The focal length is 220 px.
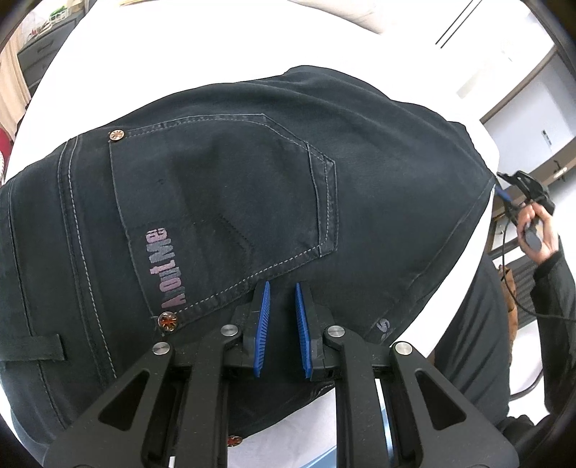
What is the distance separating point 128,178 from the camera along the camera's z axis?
106 mm

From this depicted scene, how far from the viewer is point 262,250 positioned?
0.419ft

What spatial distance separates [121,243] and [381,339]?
0.553 feet

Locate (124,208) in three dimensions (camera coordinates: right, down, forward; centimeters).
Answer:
(-8.9, -1.5, 10.1)

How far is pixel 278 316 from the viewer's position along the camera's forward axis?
11.8cm

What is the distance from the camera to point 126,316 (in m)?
0.090

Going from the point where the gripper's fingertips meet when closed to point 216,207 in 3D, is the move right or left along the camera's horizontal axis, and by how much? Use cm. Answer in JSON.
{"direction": "left", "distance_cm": 3.9}

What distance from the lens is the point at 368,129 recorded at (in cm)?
18.2

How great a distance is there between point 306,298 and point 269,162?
0.296 feet

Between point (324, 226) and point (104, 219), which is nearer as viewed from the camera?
point (104, 219)

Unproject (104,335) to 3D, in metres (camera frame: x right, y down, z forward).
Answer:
(-0.095, 0.053, 0.080)

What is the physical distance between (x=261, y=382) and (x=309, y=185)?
12.6 centimetres

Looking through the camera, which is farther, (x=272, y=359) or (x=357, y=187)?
(x=357, y=187)

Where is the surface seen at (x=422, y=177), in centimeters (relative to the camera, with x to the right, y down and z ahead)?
(13.7, -5.7, 18.1)

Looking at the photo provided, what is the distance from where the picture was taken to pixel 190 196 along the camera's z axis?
0.390 ft

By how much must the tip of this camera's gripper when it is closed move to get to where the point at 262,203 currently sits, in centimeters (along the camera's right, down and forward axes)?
(-1.2, -5.4, 0.4)

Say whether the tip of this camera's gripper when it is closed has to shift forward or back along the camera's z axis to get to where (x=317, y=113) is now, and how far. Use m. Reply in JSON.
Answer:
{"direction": "forward", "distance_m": 0.040}

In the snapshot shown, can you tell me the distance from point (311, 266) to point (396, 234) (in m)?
0.075

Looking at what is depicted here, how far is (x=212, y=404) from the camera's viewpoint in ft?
0.146

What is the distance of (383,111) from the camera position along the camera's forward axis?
7.82 inches

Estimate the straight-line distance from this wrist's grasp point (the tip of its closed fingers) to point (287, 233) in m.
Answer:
0.037

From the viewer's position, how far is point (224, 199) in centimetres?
12.7

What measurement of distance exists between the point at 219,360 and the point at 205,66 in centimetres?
31.4

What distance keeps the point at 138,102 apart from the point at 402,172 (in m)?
0.278
